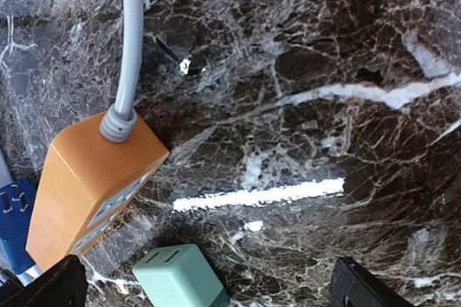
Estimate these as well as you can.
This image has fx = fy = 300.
[request] Which way do you tap the blue plug, left or right in this view, to open the gap between it and the cube at (177, 277)?
[reply] Left
[request] If the blue plug drifted to the right in the image and the cube at (177, 277) didn't move, would the two get closer horizontally?
[reply] Yes
[request] Under the convention that brightness falls off with distance from the lens in a depth image, which object shows up more brightly, the cube at (177, 277) or the blue plug?
[reply] The cube
